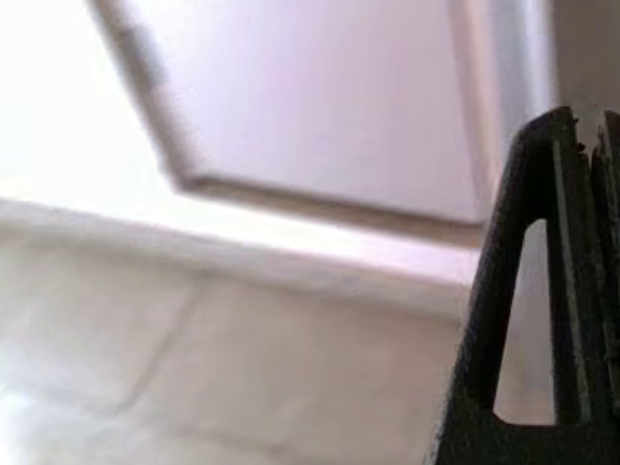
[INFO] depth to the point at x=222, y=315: 1.688 metres
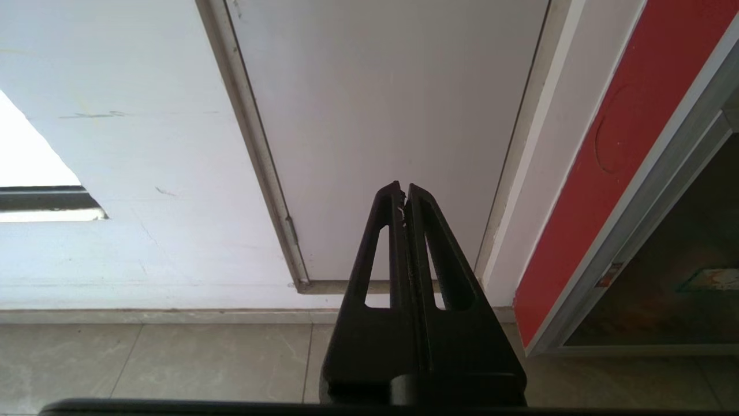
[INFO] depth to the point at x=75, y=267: 1.093 metres
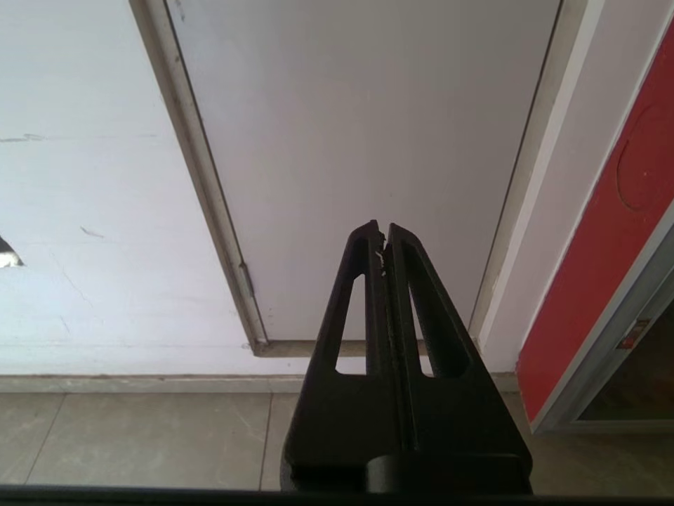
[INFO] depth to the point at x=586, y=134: 0.682 metres
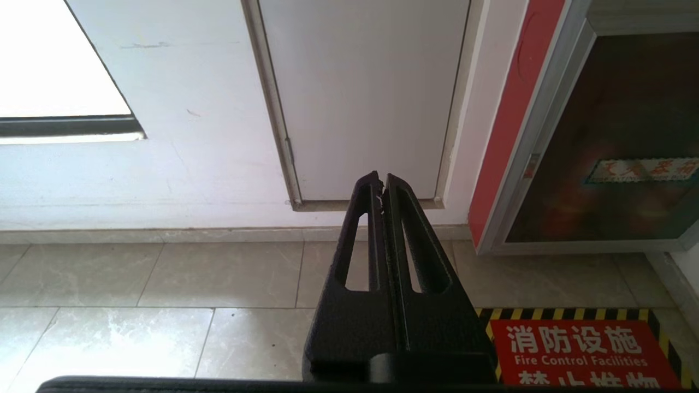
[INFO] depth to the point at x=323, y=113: 1.082 metres
